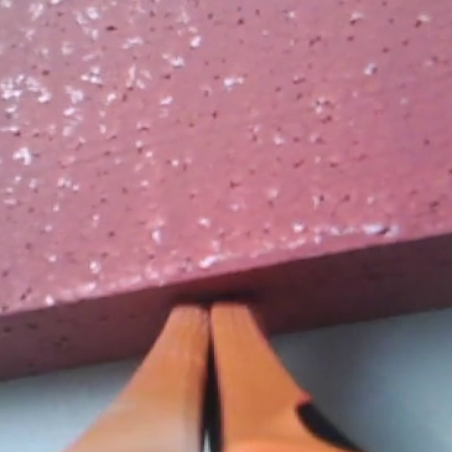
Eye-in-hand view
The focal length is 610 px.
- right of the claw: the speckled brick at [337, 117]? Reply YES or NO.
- YES
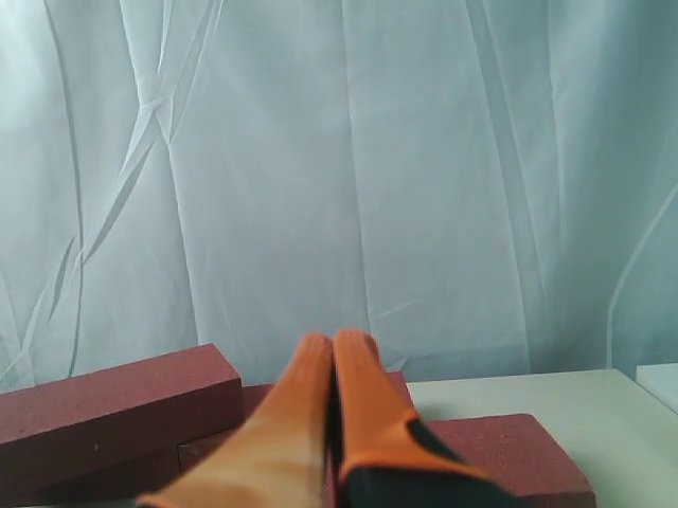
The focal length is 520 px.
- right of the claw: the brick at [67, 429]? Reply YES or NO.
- NO
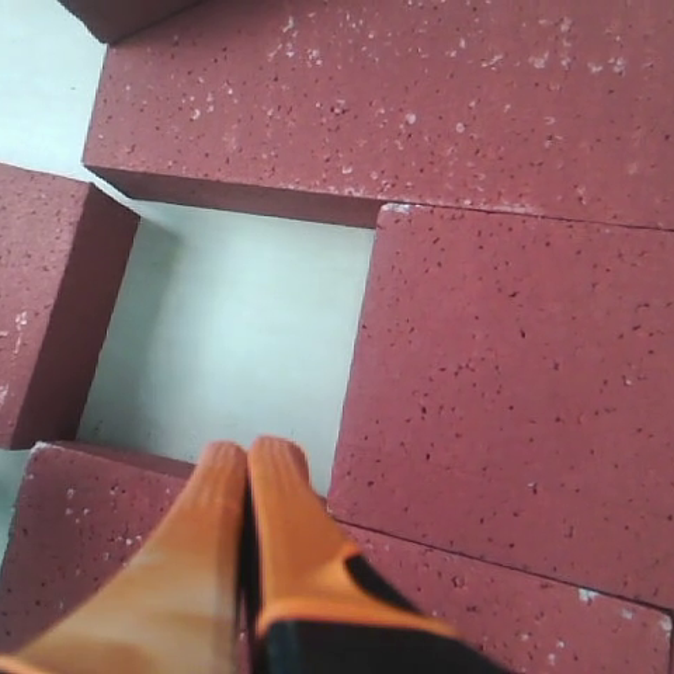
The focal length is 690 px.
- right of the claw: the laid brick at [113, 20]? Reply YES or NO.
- NO
